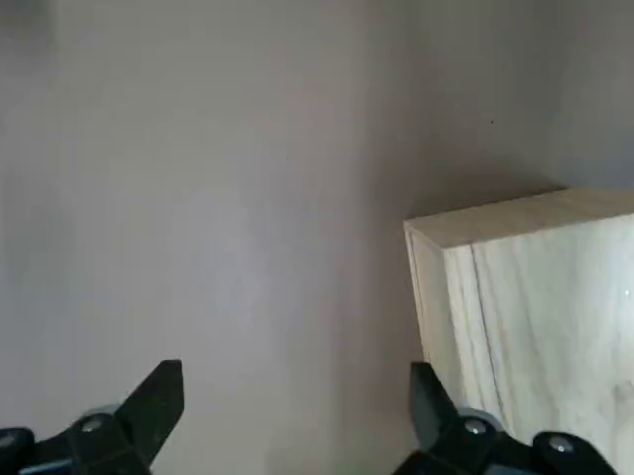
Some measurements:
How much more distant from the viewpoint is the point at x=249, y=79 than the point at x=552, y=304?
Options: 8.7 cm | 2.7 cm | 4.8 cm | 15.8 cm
15.8 cm
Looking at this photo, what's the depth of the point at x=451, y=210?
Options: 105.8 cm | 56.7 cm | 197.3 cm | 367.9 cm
56.7 cm
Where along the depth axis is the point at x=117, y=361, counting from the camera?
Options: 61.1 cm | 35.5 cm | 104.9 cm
61.1 cm
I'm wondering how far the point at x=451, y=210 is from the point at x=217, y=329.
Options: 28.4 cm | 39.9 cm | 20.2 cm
39.9 cm
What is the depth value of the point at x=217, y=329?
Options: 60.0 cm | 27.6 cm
60.0 cm
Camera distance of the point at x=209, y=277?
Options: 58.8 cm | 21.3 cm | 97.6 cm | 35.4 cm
58.8 cm
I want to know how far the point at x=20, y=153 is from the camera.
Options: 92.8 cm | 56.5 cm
56.5 cm
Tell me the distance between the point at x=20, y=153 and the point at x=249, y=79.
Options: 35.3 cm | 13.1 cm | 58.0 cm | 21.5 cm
35.3 cm
